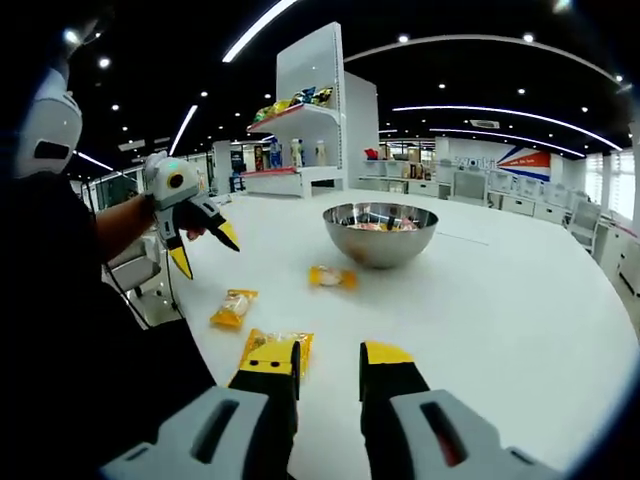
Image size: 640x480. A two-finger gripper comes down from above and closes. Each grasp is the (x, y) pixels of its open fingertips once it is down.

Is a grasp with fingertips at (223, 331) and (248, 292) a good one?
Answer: Yes

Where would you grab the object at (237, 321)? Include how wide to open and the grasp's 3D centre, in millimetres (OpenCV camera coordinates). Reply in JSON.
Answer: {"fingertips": [[219, 296], [263, 305]], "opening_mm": 79, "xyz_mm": [-125, 84, 270]}

